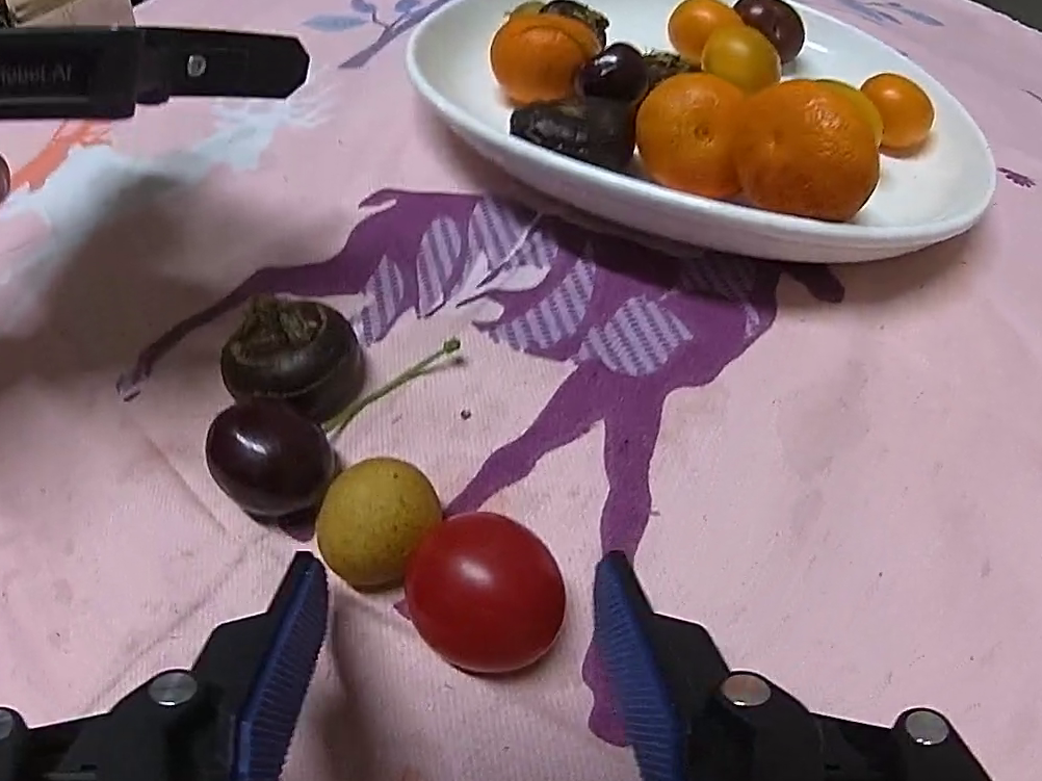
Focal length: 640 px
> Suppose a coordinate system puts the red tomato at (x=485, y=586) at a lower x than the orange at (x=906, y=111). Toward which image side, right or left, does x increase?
right
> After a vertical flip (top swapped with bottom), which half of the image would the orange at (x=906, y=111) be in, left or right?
right
